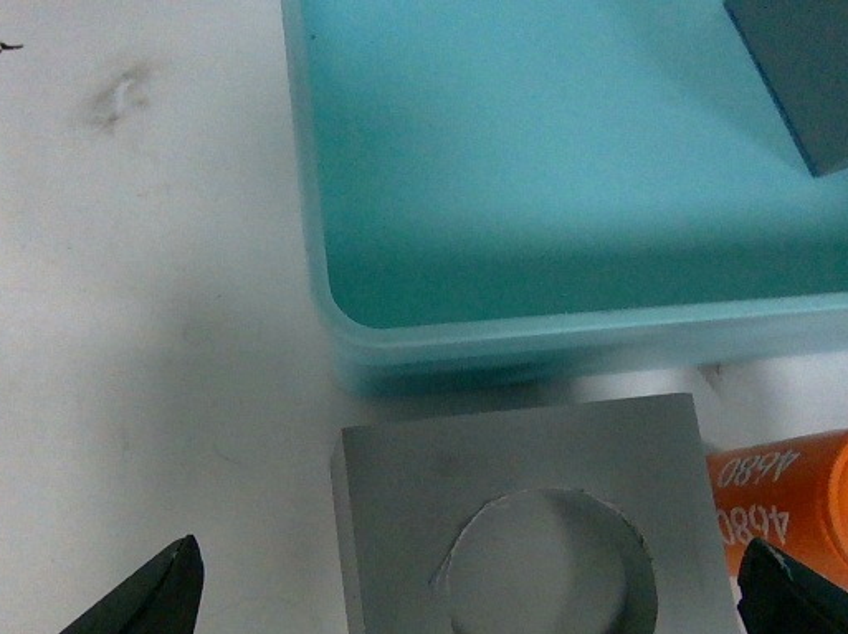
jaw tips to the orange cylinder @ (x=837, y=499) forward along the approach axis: 2.1 inches.
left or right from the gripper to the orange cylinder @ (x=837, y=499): Right.
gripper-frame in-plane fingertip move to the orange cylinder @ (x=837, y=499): Right 4.0 inches, then down 1.3 inches.
